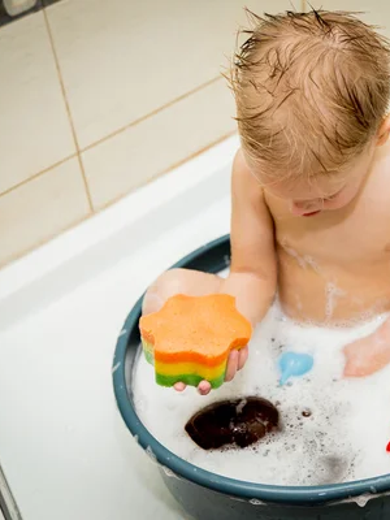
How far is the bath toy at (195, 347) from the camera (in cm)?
101.0
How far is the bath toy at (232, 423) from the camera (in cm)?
112.1
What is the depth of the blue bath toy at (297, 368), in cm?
120.4
